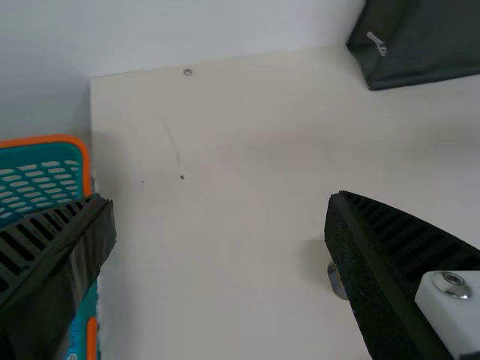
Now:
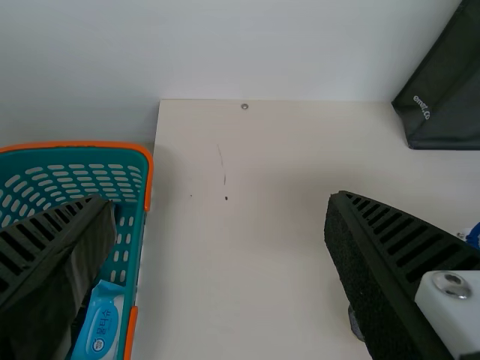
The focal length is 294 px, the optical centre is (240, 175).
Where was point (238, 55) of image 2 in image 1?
[167, 12]
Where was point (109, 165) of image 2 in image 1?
[42, 164]
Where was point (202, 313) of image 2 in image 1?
[175, 306]
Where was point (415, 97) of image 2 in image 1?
[369, 33]
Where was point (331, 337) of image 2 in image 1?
[315, 301]
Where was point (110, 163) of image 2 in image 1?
[43, 161]
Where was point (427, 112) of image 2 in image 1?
[384, 48]
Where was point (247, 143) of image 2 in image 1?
[196, 113]
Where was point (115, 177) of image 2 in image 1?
[55, 176]
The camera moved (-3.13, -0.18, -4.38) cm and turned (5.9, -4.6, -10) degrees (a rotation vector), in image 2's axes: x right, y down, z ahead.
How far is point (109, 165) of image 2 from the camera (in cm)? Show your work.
In image 1: (42, 164)
Lens distortion: small
Without the rotation = (42, 164) rotated by (-5.9, 4.6, 10) degrees = (77, 163)
Disparity in x = 77 - 109 = -32 px
Pixels from centre = 77 - 240 = -163 px
Depth = (focal length * move right - pixels from centre * move ahead) / disparity = (294 * (-3.13) - (-163) * (-4.38)) / (-32) = (-920.22 - 713.94) / (-32) = -1634.16 / (-32) = 51.1 cm
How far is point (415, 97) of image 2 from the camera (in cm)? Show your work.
In image 1: (369, 33)
Lens distortion: small
Without the rotation = (369, 33) rotated by (-5.9, 4.6, 10) degrees = (413, 90)
Disparity in y = 90 - 97 = -7 px, too small to triangulate
Depth: about 55.8 cm
